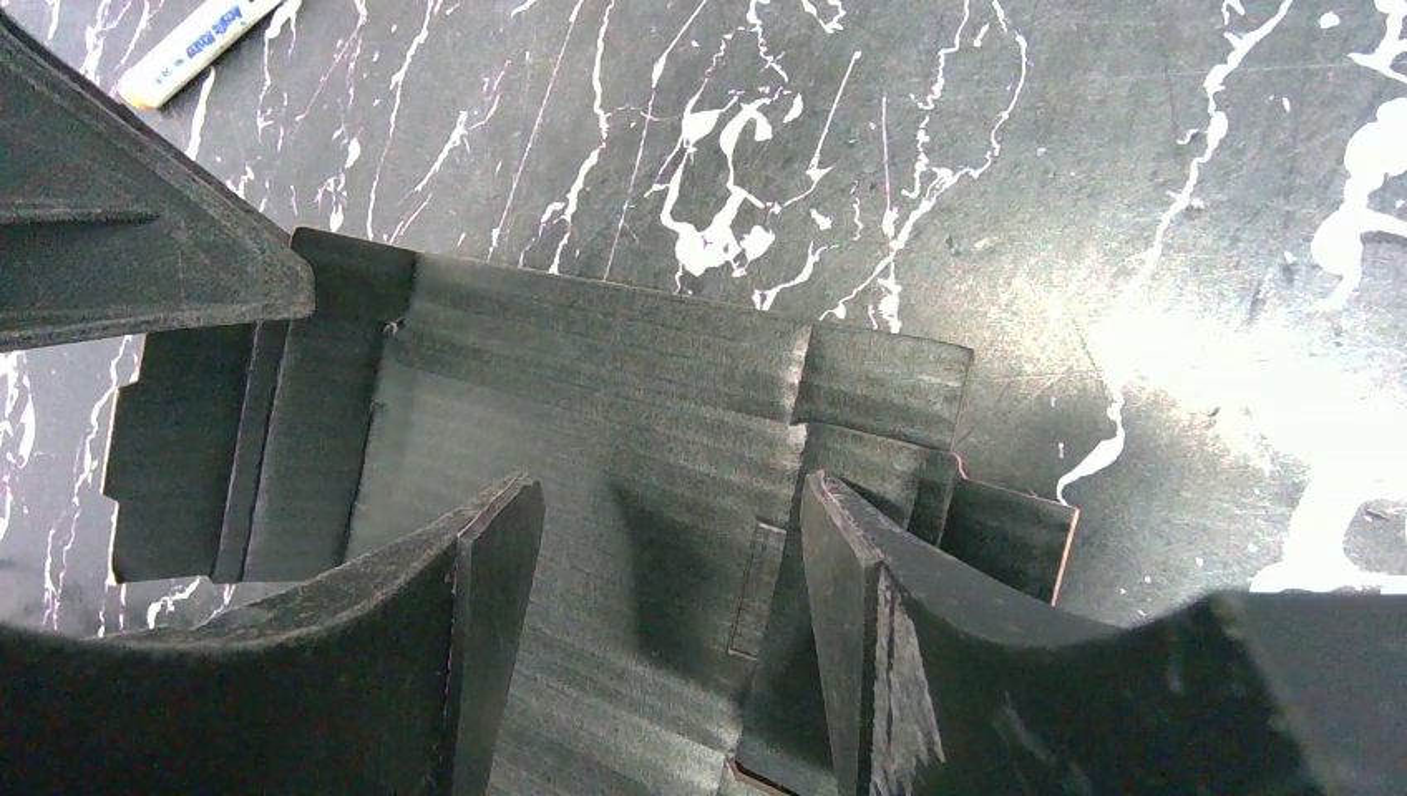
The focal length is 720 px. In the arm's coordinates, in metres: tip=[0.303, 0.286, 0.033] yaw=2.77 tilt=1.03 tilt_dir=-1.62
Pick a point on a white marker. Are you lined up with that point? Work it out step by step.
White marker: at (153, 92)
Where the gripper would land, going straight down: (706, 487)
Gap right in the picture ≈ -0.229 m
Gap up in the picture ≈ 0.146 m
Picture right, in the arm's axes = (cos(yaw), sin(yaw)) = (cos(2.77), sin(2.77)) = (-0.932, 0.363)
Picture up, in the arm's axes = (-sin(yaw), cos(yaw)) = (-0.363, -0.932)
Move = gap right · picture right + gap up · picture up = -0.229 · (-0.932, 0.363) + 0.146 · (-0.363, -0.932) = (0.160, -0.219) m
New position = tip + move = (0.303, 0.286) + (0.160, -0.219) = (0.463, 0.067) m
Length of the move = √(0.160² + (-0.219)²) = 0.271 m
Lined up (within 0.02 m)? 0.271 ≥ 0.02, so no
